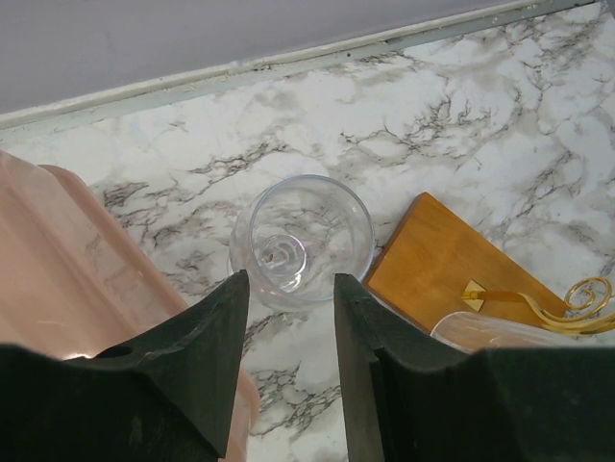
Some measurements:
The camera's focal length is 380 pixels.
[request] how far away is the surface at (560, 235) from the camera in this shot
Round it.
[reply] 18 inches
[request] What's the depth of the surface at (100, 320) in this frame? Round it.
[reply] 6 inches
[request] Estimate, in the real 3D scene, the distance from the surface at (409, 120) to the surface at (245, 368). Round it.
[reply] 13 inches
